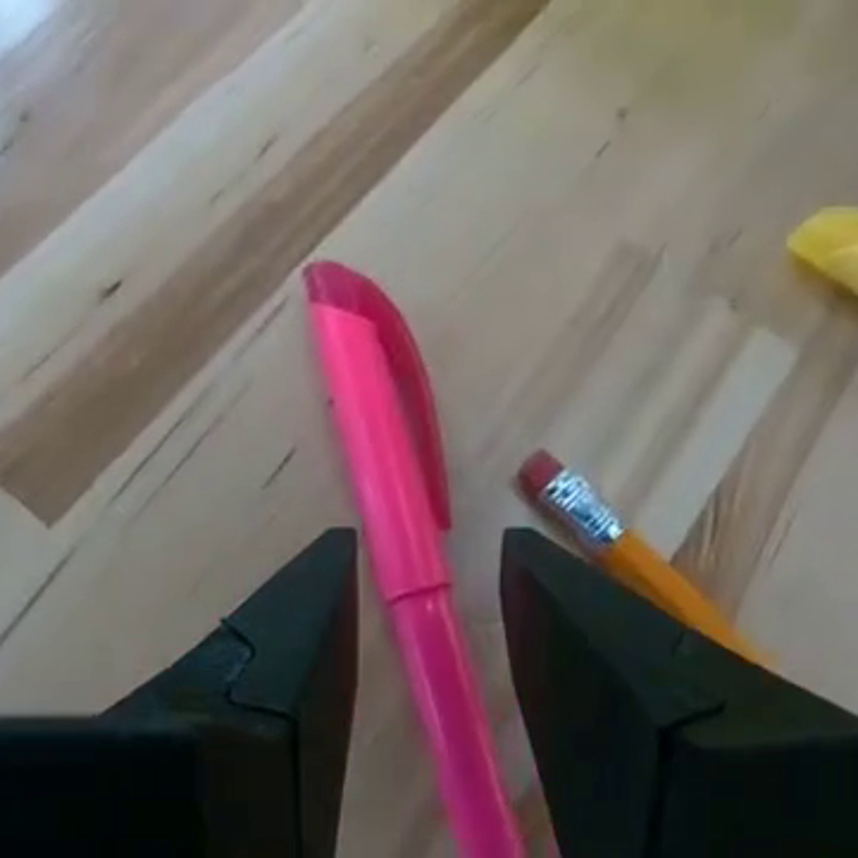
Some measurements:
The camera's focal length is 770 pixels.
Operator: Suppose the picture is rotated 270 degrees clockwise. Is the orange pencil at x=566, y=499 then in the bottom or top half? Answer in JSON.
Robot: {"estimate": "top"}
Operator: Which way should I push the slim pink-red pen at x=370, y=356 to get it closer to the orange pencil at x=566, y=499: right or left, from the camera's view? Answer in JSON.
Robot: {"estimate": "right"}
